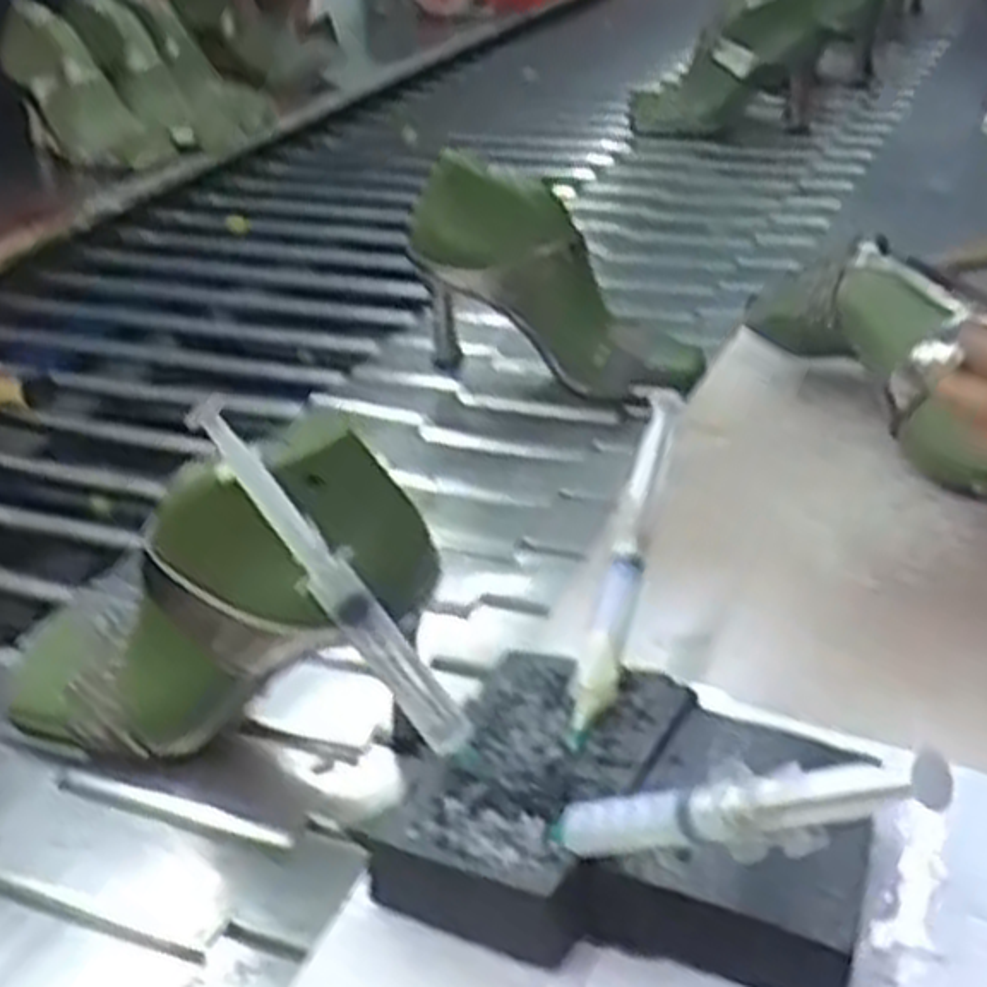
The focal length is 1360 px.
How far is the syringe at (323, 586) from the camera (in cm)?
49.8
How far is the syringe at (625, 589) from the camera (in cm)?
56.7
